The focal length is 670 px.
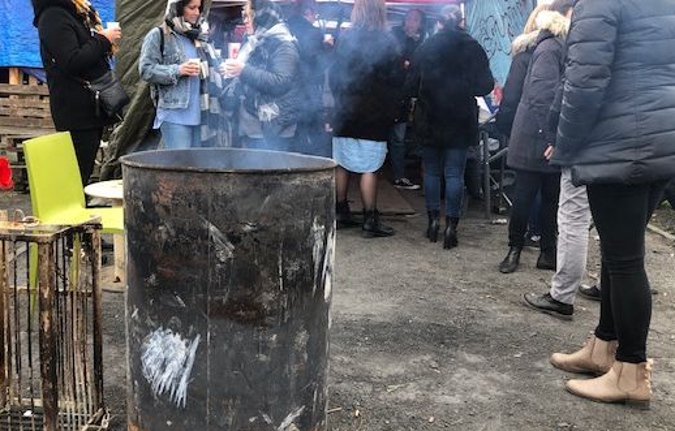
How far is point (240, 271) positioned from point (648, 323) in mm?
1873

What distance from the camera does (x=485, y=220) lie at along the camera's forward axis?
6798 millimetres

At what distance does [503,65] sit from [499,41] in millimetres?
307

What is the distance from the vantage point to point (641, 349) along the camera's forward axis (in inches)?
117

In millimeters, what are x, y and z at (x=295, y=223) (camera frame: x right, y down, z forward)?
(-136, 25, 2155)

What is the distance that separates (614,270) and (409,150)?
215 inches

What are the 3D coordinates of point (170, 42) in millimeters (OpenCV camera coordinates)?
(-1273, -1318, 5043)

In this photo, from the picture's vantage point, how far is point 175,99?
5095 millimetres

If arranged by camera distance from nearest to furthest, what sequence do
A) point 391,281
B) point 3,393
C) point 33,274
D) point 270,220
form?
point 270,220
point 3,393
point 33,274
point 391,281

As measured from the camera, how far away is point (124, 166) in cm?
226

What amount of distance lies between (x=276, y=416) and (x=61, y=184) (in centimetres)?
237

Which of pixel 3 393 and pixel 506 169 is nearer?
pixel 3 393

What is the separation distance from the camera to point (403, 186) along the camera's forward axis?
26.6ft

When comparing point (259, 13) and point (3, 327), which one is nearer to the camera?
point (3, 327)

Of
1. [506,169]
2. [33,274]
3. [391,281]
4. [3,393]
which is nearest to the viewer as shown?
[3,393]

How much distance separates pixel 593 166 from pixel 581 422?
1.09 meters

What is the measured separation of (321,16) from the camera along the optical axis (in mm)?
8572

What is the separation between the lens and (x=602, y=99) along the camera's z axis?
2880mm

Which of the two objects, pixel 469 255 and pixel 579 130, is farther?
pixel 469 255

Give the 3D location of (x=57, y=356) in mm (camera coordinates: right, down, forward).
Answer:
(-1053, 530, 2502)

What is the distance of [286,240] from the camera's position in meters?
2.15

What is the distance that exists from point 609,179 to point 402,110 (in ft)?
12.0

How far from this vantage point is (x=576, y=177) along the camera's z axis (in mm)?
2960
